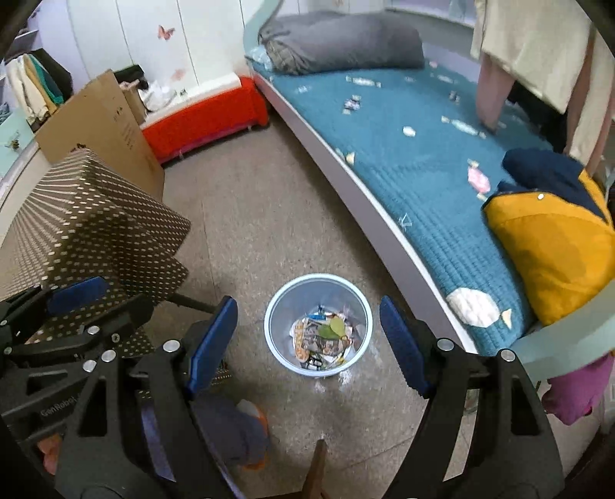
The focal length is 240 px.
**Next: the point at (150,149) or the point at (167,318), which is closer to the camera?**
The point at (167,318).

**What is the distance between the camera and the point at (437,302)?**
37.3 cm.

**Which is at less depth: the point at (306,113) or the point at (268,184)?**
The point at (306,113).

**Would the point at (446,298) be more than 79 cm from the camera in this shot?**
No.

**Work out how far the point at (199,337) is from the camera's viewpoint.**
7.9 cm.

